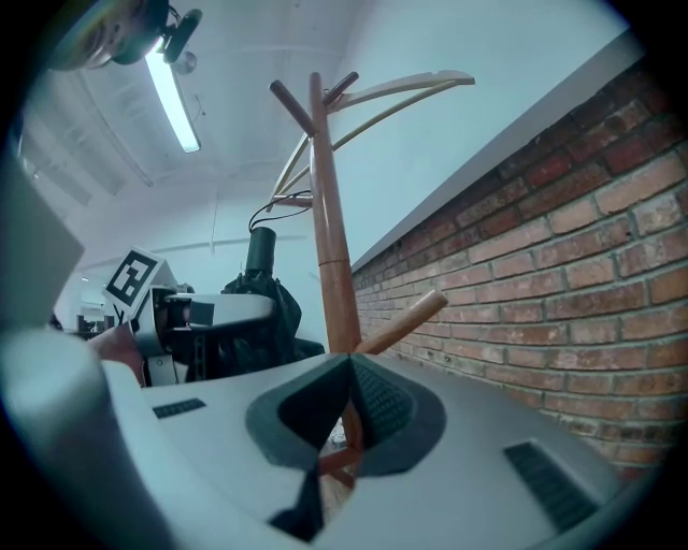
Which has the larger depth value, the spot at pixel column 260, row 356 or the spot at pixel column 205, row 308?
The spot at pixel column 260, row 356.
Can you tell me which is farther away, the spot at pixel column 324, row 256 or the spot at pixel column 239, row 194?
The spot at pixel column 239, row 194.
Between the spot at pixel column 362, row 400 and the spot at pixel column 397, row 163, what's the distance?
Approximately 624 millimetres.
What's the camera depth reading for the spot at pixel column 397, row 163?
Approximately 483 millimetres.
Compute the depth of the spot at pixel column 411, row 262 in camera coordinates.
Approximately 696 millimetres.
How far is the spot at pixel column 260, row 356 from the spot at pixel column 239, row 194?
Approximately 2685 millimetres.
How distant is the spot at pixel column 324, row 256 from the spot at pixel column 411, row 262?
Approximately 621 millimetres.
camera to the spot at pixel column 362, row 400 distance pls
Approximately 79 millimetres.
